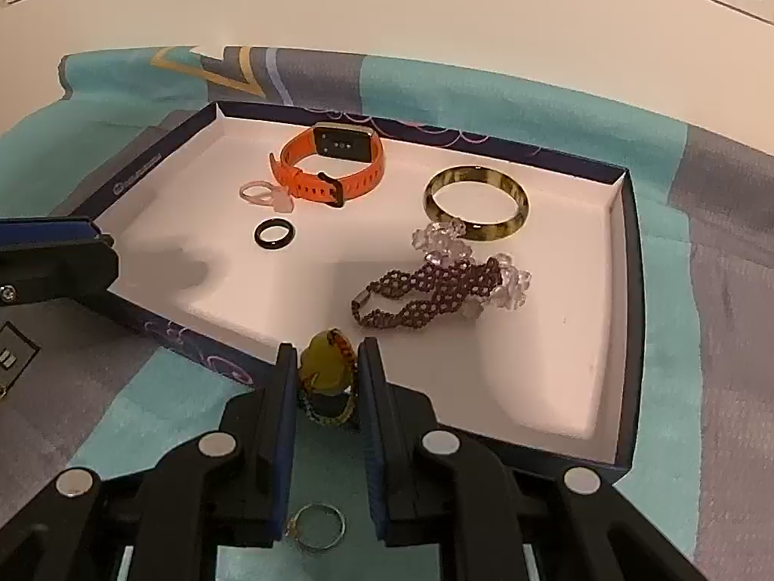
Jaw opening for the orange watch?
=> about 0.069 metres
